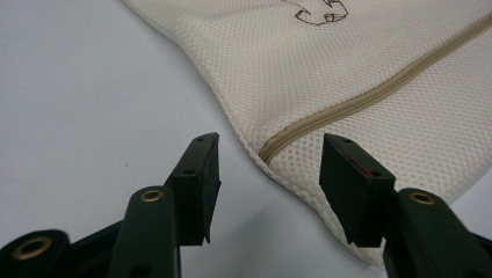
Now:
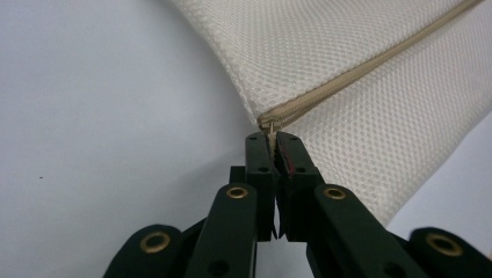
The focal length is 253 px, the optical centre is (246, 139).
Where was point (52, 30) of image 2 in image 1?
[125, 60]
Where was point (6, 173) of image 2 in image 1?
[104, 163]
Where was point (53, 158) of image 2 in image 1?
[133, 151]
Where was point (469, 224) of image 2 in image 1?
out of view
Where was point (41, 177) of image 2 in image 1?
[125, 165]
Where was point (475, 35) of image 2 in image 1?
out of view
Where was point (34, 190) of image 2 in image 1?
[122, 174]
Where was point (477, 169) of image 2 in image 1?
out of view
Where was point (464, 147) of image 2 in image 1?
out of view
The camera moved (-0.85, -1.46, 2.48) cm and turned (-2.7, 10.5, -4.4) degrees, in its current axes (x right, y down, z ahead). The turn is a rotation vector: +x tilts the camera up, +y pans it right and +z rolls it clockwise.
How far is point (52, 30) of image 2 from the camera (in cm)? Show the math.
In image 1: (125, 60)
Lens distortion: small
With the camera's turn undone = (125, 60) rotated by (2.7, -10.5, 4.4) degrees = (67, 24)
Parallax in x = 67 − 52 = 15 px
Pixels from centre = 67 − 246 = -179 px
Depth = (focal length × move right − pixels from centre × move ahead) / parallax = (253 × (-0.85) − (-179) × 2.48) / 15 = (-215.05 − (-443.92)) / 15 = 228.87 / 15 = 15.3 cm
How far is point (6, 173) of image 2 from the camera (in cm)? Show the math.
In image 1: (104, 163)
Lens distortion: small
With the camera's turn undone = (104, 163) rotated by (2.7, -10.5, 4.4) degrees = (34, 139)
Parallax in y = 139 − 173 = -34 px
Pixels from centre = 139 − 139 = 0 px
Depth = (focal length × move down − pixels from centre × move ahead) / parallax = (253 × (-1.46) − 0 × 2.48) / (-34) = (-369.38 − 0) / (-34) = -369.38 / (-34) = 10.9 cm
